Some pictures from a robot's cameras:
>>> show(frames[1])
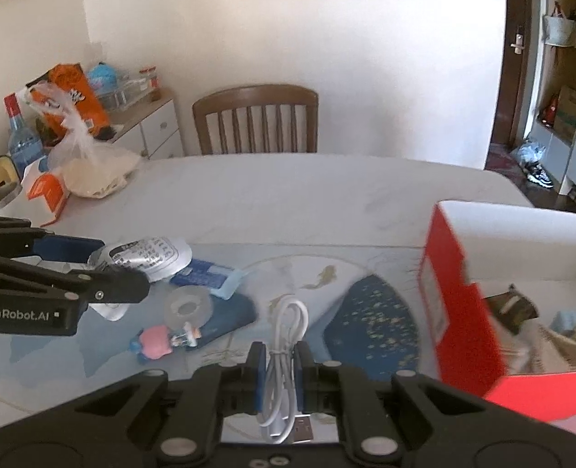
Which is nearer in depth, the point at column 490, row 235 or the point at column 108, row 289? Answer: Depth-wise, of the point at column 490, row 235 and the point at column 108, row 289, the nearer is the point at column 108, row 289.
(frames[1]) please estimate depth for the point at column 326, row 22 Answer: The point at column 326, row 22 sits 101.1 cm from the camera.
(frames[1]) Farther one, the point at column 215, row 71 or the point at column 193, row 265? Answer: Of the point at column 215, row 71 and the point at column 193, row 265, the one sitting further away is the point at column 215, row 71.
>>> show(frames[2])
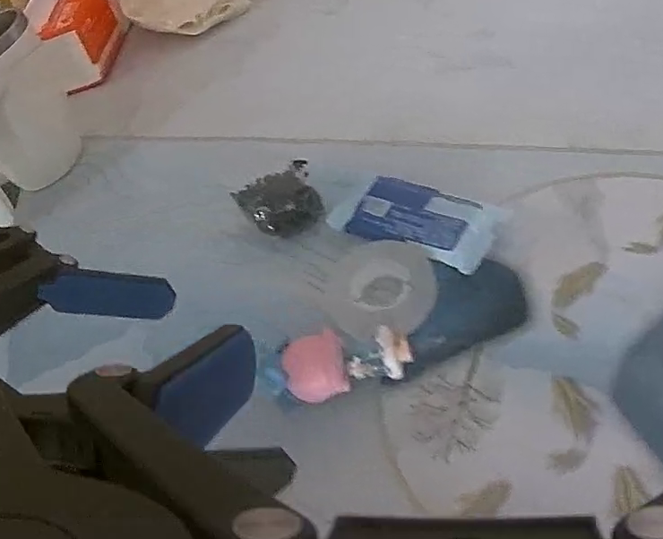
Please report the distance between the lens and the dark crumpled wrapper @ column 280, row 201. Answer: The dark crumpled wrapper @ column 280, row 201 sits 39.1 cm from the camera.
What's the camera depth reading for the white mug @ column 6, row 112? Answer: From where the picture was taken, the white mug @ column 6, row 112 is about 45.7 cm away.
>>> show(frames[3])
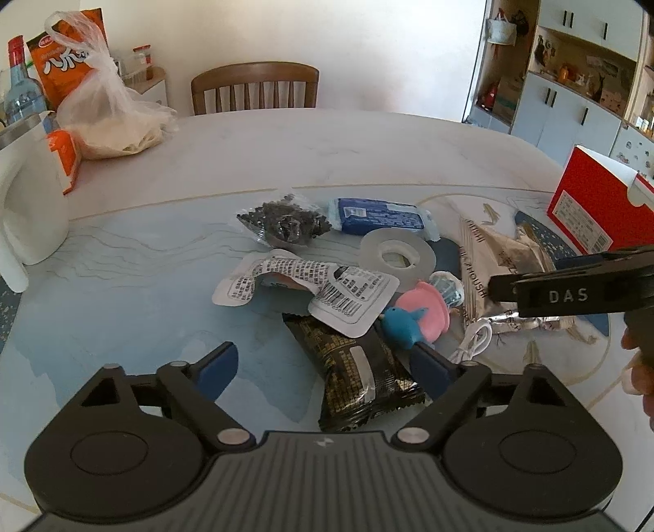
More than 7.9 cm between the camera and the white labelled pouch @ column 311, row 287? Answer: Yes
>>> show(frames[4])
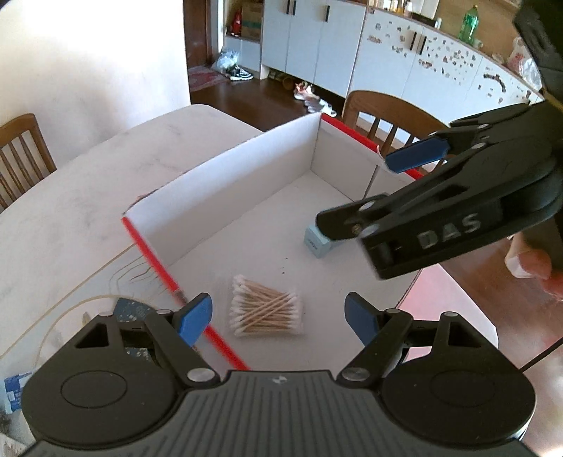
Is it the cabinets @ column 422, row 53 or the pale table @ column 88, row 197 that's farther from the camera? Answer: From the camera's viewpoint, the farther of the cabinets @ column 422, row 53 and the pale table @ column 88, row 197 is the cabinets.
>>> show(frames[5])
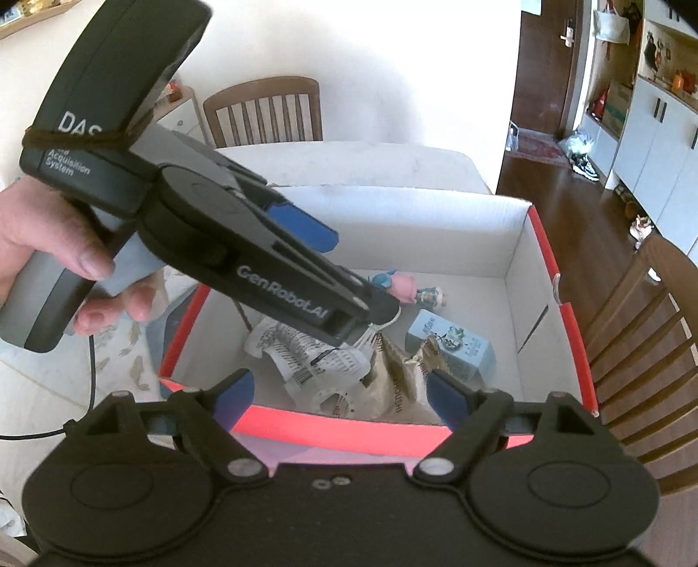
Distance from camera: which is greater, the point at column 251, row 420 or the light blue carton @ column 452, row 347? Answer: Seen from the camera, of the point at column 251, row 420 and the light blue carton @ column 452, row 347 the further one is the light blue carton @ column 452, row 347.
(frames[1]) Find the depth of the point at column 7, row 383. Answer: In camera coordinates, the point at column 7, row 383 has a depth of 26.9 cm.
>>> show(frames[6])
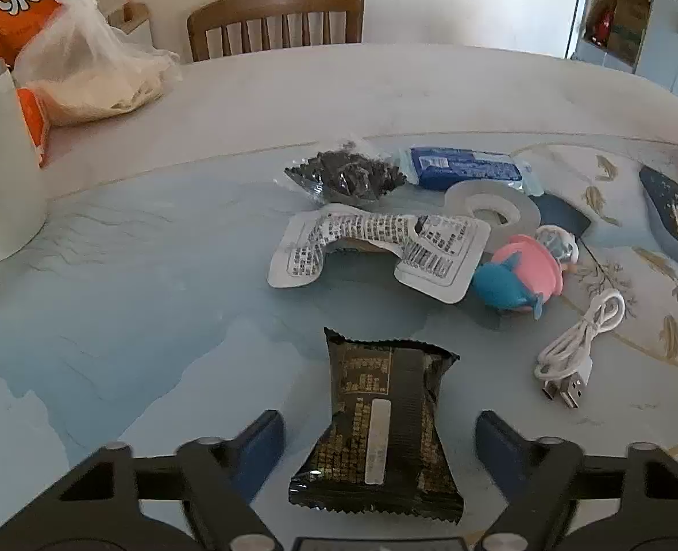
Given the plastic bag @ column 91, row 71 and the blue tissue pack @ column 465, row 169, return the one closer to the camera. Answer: Measured from the camera, the closer of the plastic bag @ column 91, row 71 and the blue tissue pack @ column 465, row 169 is the blue tissue pack.
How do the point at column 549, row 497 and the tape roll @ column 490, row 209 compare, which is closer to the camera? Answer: Of the point at column 549, row 497 and the tape roll @ column 490, row 209, the shallower in depth is the point at column 549, row 497.
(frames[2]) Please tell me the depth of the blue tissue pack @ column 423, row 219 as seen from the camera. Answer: Relative to the camera, the blue tissue pack @ column 423, row 219 sits at a depth of 36.6 cm.
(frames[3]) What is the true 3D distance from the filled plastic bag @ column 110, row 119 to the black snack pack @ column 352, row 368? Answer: Between the filled plastic bag @ column 110, row 119 and the black snack pack @ column 352, row 368, the distance is 43.7 cm.
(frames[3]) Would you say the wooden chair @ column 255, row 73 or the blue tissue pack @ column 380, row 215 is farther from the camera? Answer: Between the wooden chair @ column 255, row 73 and the blue tissue pack @ column 380, row 215, the more distant from the lens is the wooden chair.
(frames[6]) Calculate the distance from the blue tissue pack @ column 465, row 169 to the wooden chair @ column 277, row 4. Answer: The wooden chair @ column 277, row 4 lies at a distance from the blue tissue pack @ column 465, row 169 of about 91.3 cm.
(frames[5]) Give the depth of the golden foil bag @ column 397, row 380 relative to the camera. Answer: The photo places the golden foil bag @ column 397, row 380 at a depth of 24.6 cm.
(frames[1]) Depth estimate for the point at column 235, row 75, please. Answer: The range from the camera to the point at column 235, row 75 is 115.5 cm.
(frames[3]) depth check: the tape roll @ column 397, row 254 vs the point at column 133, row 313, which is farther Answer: Of the tape roll @ column 397, row 254 and the point at column 133, row 313, the more remote from the camera is the tape roll @ column 397, row 254.
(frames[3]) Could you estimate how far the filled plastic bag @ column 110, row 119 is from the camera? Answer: The filled plastic bag @ column 110, row 119 appears at a camera distance of 30.9 cm.
